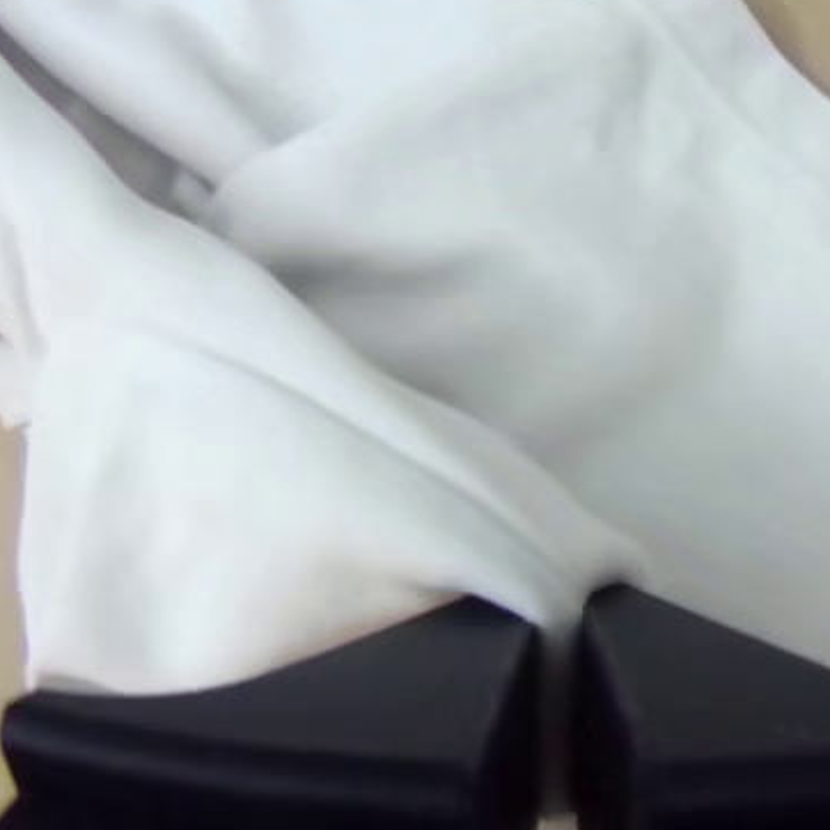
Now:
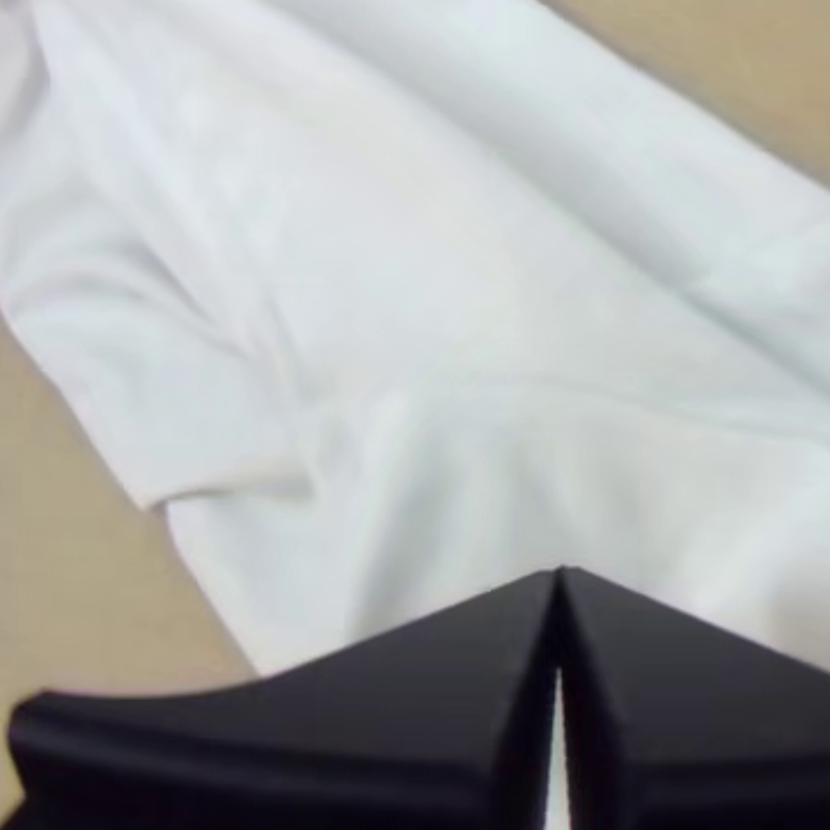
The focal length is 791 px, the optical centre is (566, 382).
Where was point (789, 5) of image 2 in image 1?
out of view
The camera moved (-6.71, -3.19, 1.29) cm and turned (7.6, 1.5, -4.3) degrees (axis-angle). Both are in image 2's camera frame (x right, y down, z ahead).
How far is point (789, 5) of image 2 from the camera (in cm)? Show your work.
Same point in image 1: out of view, so can't triangulate
Depth ≈ 22.2 cm
